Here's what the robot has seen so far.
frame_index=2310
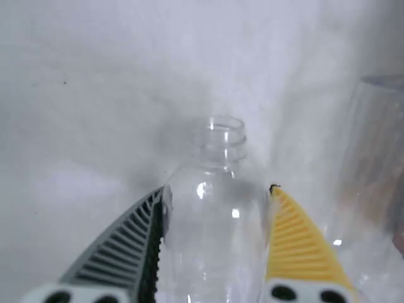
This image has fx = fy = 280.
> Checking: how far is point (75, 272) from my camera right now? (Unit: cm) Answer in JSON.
{"estimate_cm": 9.6}
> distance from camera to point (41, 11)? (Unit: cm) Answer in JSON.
{"estimate_cm": 10.2}
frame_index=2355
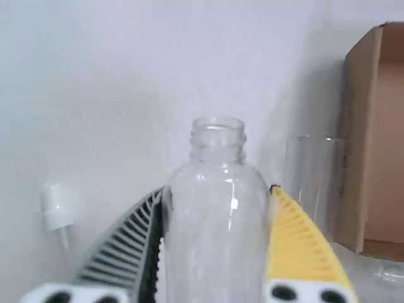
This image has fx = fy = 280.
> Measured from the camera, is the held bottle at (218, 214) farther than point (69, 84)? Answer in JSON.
{"estimate": false}
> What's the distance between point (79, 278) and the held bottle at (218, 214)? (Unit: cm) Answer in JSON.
{"estimate_cm": 5.0}
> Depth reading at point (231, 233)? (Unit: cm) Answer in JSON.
{"estimate_cm": 10.6}
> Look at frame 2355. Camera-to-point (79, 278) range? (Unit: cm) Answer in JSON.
{"estimate_cm": 8.1}
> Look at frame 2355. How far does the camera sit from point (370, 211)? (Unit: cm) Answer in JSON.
{"estimate_cm": 22.9}
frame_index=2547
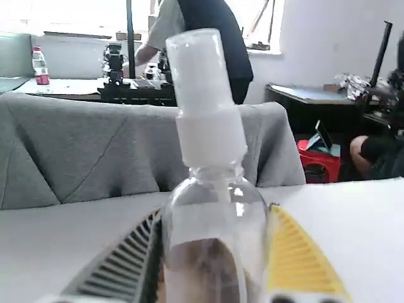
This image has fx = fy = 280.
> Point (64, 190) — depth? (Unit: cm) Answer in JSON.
{"estimate_cm": 51.4}
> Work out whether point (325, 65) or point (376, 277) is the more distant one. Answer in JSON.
{"estimate": "point (325, 65)"}
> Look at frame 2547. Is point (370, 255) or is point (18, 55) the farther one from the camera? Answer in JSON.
{"estimate": "point (18, 55)"}
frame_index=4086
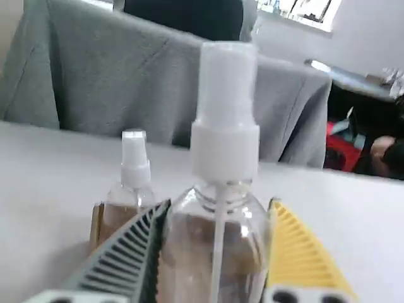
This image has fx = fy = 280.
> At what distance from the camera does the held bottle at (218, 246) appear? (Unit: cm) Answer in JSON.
{"estimate_cm": 9.9}
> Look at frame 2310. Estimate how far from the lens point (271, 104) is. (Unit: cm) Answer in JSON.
{"estimate_cm": 11.6}
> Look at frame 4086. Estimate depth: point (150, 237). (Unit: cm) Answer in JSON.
{"estimate_cm": 9.8}
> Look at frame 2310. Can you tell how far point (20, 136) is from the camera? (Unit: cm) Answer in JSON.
{"estimate_cm": 12.0}
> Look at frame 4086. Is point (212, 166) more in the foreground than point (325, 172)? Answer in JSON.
{"estimate": true}
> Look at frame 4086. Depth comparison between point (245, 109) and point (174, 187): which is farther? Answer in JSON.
{"estimate": "point (174, 187)"}
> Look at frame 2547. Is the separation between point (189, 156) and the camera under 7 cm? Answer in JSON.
{"estimate": false}
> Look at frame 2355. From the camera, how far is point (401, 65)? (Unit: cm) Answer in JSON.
{"estimate_cm": 23.2}
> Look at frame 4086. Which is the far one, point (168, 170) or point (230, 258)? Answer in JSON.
{"estimate": "point (168, 170)"}
